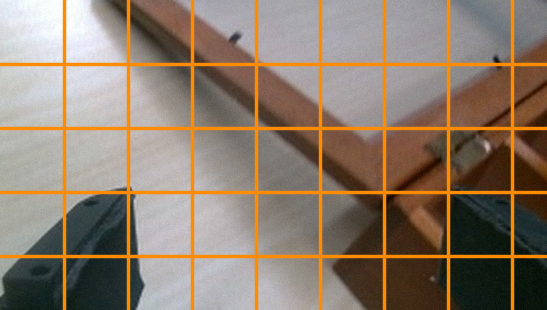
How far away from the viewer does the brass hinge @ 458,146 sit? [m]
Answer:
0.160 metres
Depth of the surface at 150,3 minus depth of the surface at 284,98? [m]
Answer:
0.041 metres
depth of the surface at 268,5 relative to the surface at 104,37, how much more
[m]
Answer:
0.056 metres
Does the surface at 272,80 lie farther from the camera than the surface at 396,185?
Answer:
Yes
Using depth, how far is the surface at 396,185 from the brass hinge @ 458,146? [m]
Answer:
0.034 metres
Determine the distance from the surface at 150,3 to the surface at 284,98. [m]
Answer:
0.091 metres
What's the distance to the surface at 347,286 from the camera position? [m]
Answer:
0.172 metres
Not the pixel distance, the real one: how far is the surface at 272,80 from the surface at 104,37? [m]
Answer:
0.099 metres
